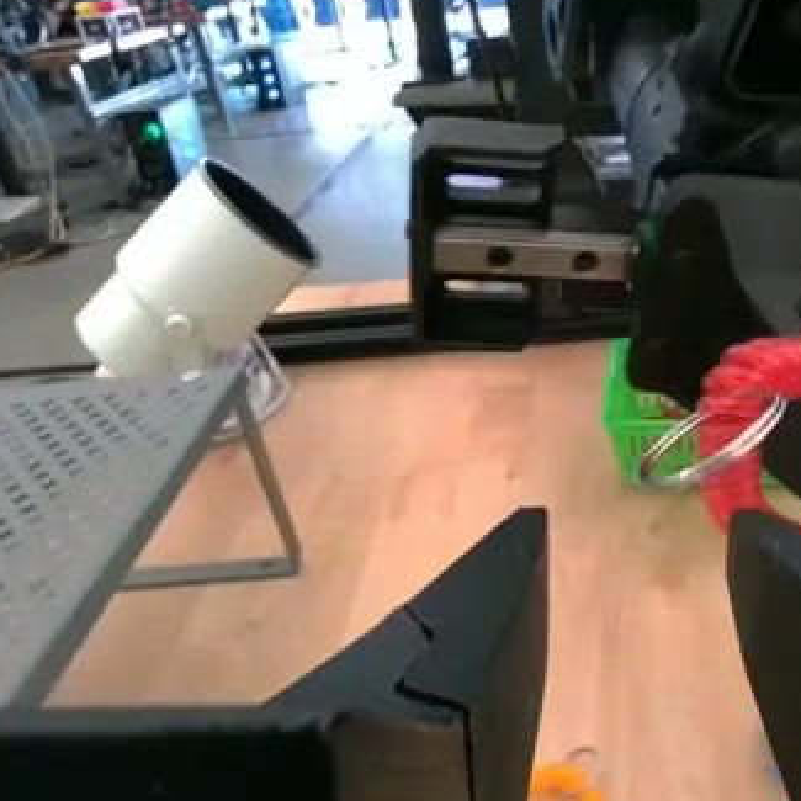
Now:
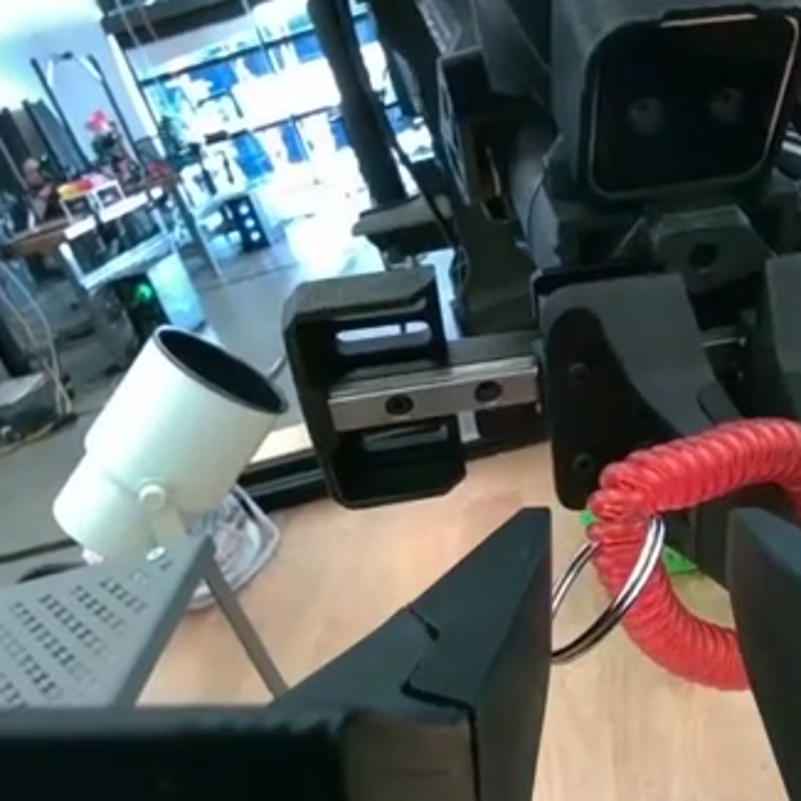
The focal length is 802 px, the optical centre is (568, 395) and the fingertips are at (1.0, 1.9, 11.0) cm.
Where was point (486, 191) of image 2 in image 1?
[578, 70]
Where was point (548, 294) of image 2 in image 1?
[671, 179]
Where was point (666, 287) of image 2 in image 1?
[788, 194]
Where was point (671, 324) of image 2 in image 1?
[783, 231]
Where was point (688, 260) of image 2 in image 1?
out of view
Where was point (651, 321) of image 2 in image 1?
[766, 224]
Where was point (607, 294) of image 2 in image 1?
[731, 189]
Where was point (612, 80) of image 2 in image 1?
out of view
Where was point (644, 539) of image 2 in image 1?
[759, 414]
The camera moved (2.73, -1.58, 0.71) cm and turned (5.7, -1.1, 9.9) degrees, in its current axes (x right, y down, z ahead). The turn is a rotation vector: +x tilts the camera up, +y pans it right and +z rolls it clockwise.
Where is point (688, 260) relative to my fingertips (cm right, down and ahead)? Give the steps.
Match in image 1: out of view, so can't triangulate
Estimated depth ≈ 17.4 cm
Right of the camera = (x − centre x) × depth ÷ focal length = (688 − 568) × 17.4 ÷ 802 = 2.6 cm
Down from the camera = (y − centre y) × depth ÷ focal length = (260 − 395) × 17.4 ÷ 802 = -2.9 cm
From the fingertips = (right, down, depth) − fingertips = (2.6, -2.9, 17.4) − (1.0, 1.9, 11.0) = (1.6, -4.8, 6.4) cm
Between the fingers? no
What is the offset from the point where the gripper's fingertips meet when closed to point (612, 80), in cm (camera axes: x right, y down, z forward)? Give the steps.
Match in image 1: out of view, so can't triangulate
Estimated depth ≈ 15.7 cm
Right of the camera = (x − centre x) × depth ÷ focal length = (612 − 568) × 15.7 ÷ 802 = 0.9 cm
Down from the camera = (y − centre y) × depth ÷ focal length = (80 − 395) × 15.7 ÷ 802 = -6.2 cm
From the fingertips = (right, down, depth) − fingertips = (0.9, -6.2, 15.7) − (1.0, 1.9, 11.0) = (-0.1, -8.1, 4.7) cm
Between the fingers? no
